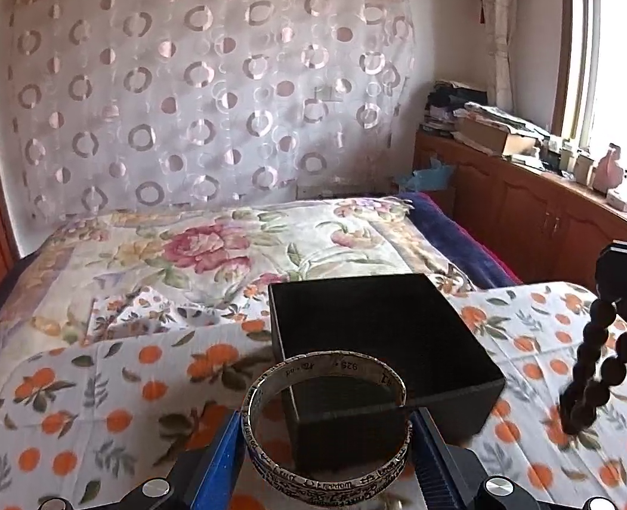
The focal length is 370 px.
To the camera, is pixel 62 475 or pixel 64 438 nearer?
pixel 62 475

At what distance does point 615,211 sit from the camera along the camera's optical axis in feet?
3.32

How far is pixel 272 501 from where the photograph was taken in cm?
17.1

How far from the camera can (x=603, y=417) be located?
8.40 inches

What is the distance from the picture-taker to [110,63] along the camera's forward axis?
151.8 centimetres

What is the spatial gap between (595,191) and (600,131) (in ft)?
1.85

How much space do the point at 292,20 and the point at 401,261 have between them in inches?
59.90

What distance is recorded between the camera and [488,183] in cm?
165.6

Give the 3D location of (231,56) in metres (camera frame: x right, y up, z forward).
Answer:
(-0.432, 1.069, 1.714)

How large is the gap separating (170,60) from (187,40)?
0.14m

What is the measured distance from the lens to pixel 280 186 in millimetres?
2125

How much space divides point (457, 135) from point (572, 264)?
1.00m

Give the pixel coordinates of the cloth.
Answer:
(102, 396)

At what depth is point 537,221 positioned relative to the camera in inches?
54.24

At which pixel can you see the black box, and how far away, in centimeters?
[377,335], 29.0 centimeters

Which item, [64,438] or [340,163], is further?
[340,163]

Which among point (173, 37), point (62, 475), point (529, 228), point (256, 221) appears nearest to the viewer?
point (62, 475)

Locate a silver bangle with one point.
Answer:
[327, 429]

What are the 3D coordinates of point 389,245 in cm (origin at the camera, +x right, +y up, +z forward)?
(22.9, 3.1, 110.7)

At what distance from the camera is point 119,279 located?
2.944 ft
